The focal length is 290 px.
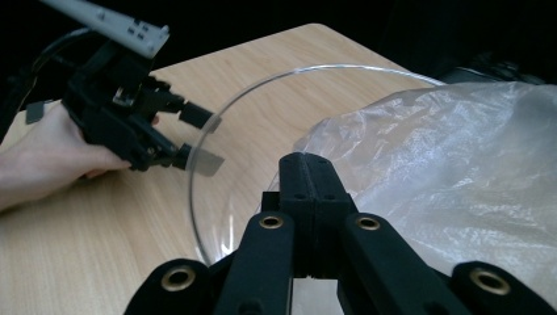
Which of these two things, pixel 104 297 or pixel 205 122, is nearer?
pixel 104 297

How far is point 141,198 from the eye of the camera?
29.8 centimetres

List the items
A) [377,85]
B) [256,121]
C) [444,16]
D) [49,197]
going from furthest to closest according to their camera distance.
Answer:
[444,16] > [377,85] > [256,121] > [49,197]

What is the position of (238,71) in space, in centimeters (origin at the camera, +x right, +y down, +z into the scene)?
(-6.4, -13.9, 46.2)

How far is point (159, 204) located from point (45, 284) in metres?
0.109

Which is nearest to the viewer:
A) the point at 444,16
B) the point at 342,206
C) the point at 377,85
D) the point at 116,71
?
the point at 342,206

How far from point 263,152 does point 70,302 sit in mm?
226

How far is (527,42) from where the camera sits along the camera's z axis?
1630 mm

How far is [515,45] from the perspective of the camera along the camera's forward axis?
66.33 inches

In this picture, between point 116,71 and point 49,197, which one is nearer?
point 116,71

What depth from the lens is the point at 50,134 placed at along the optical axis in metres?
0.239

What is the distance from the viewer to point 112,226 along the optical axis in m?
0.276

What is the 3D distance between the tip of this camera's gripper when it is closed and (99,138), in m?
0.190

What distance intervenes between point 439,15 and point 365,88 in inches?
45.55

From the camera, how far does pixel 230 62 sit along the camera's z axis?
482 millimetres

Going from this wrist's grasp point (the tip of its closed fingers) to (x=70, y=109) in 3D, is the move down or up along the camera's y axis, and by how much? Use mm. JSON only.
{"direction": "up", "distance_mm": 43}

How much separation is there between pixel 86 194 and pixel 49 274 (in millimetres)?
83

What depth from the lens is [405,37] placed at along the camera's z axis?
1.417 metres

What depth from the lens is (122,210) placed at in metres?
0.288

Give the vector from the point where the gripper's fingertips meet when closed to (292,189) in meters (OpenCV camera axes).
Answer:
(-0.005, 0.003, -0.027)

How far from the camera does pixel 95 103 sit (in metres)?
0.214

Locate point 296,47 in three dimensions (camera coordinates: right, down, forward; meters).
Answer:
(0.033, -0.200, 0.520)

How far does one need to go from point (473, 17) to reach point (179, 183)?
166.5 centimetres

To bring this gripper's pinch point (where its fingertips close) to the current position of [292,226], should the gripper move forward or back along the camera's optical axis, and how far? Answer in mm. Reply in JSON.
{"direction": "back", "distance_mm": 43}

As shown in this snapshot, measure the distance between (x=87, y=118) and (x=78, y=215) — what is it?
0.122 m

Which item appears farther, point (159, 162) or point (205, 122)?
point (205, 122)

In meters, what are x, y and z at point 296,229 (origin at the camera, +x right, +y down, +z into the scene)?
(0.005, 0.020, 0.079)
